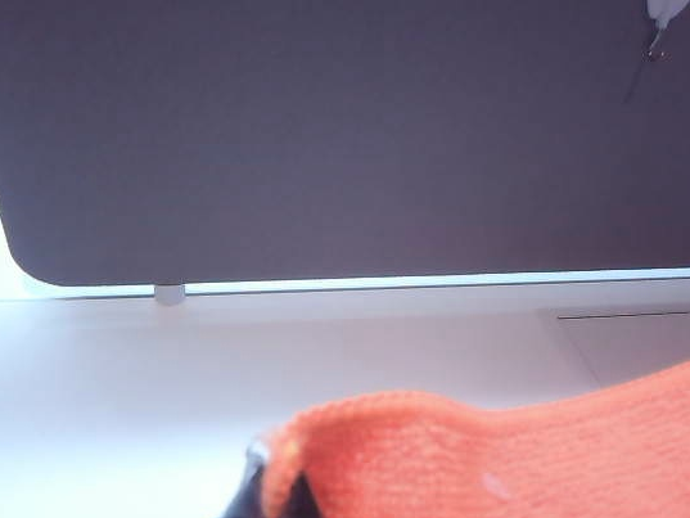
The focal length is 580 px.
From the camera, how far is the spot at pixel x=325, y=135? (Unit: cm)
38

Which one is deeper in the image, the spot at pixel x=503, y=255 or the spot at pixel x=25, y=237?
spot at pixel x=503, y=255

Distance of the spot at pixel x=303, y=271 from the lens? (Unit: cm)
46

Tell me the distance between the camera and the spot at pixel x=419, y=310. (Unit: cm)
48

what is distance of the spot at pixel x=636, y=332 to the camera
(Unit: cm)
50

